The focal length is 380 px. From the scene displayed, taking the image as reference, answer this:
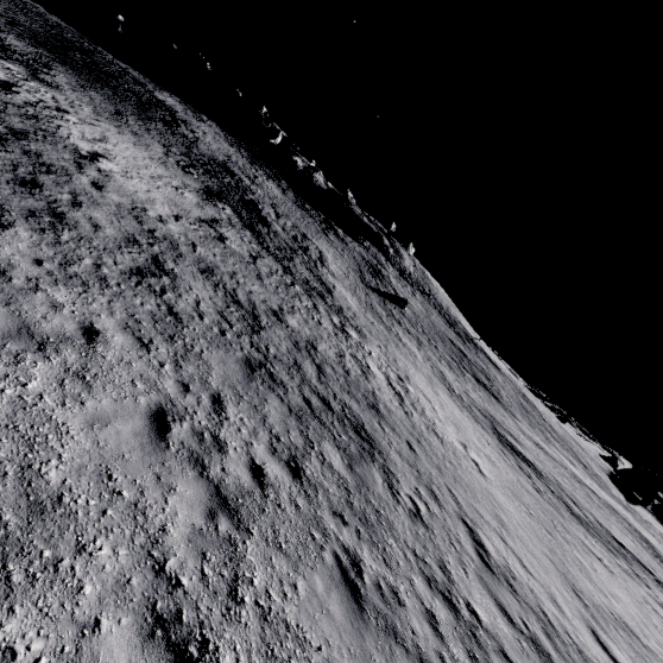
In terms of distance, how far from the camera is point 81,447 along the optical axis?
5.10m

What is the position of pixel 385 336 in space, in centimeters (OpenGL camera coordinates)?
(408, -37, -2863)

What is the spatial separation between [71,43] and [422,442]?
1803 inches

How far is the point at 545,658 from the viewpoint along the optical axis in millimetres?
8384

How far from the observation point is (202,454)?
6.52 metres

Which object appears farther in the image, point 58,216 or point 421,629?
point 58,216

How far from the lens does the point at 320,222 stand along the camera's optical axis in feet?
158

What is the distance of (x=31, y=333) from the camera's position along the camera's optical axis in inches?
244

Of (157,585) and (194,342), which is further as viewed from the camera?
(194,342)

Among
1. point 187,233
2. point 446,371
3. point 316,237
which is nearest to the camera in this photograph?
point 187,233

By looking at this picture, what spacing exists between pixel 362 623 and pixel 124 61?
62.3 meters

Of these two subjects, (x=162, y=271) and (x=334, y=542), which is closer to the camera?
(x=334, y=542)

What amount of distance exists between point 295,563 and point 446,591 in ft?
13.2

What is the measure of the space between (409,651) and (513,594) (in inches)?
214

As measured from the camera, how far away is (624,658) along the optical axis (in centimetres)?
1119

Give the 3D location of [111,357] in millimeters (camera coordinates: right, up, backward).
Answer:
(-4053, -461, -7023)

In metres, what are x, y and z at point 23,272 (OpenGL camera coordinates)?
(-5.96, 1.15, -7.35)

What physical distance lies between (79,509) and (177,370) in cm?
391

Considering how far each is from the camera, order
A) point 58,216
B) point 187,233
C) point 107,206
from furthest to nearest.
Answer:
point 187,233, point 107,206, point 58,216

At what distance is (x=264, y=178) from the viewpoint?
45365 mm

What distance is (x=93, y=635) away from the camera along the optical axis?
360 cm

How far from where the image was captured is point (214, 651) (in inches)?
164

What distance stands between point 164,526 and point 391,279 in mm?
49970
